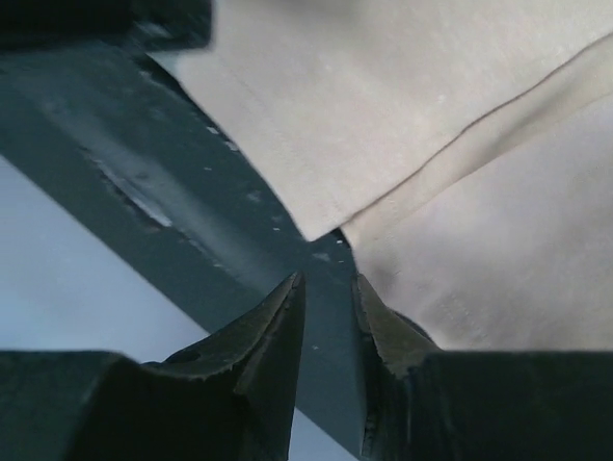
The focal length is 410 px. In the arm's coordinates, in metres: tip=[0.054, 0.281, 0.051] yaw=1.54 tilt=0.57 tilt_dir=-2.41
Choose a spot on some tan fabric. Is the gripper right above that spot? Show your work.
Tan fabric: at (340, 86)
Spot straight below the gripper: (362, 239)
Offset right in the image ~ -0.011 m
Offset up in the image ~ 0.062 m
Image right, in the arm's axes = (cos(yaw), sin(yaw)) = (cos(1.54), sin(1.54)) = (0.031, 1.000)
Image up, in the arm's axes = (-sin(yaw), cos(yaw)) = (-1.000, 0.031)
Move = offset right * image right + offset up * image up = -0.011 * (0.031, 1.000) + 0.062 * (-1.000, 0.031) = (-0.062, -0.009) m
New position = tip + move = (0.054, 0.281) + (-0.062, -0.009) = (-0.008, 0.272) m
Length of the move = sqrt((-0.062)**2 + (-0.009)**2) = 0.063 m
Lined up (within 0.02 m)? 0.063 >= 0.02, so no
